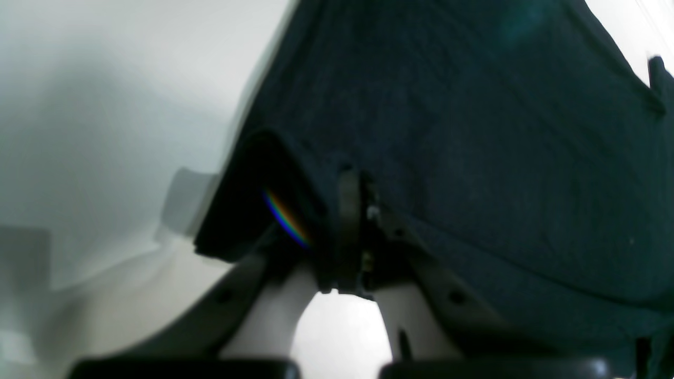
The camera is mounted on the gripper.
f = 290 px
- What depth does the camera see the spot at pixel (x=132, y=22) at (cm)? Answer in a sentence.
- The spot at pixel (x=132, y=22) has a depth from the camera of 14.5 cm.
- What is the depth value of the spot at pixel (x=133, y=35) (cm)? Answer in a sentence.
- The image puts the spot at pixel (x=133, y=35) at a depth of 14.5 cm.
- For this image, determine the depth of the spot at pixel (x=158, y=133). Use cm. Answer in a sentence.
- The distance from the camera to the spot at pixel (x=158, y=133) is 14.8 cm.
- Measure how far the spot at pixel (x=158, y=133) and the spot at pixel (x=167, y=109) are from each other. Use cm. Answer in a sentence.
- The distance of the spot at pixel (x=158, y=133) from the spot at pixel (x=167, y=109) is about 1.4 cm.
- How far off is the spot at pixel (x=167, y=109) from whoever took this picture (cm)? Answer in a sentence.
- The depth at the spot at pixel (x=167, y=109) is 14.9 cm.
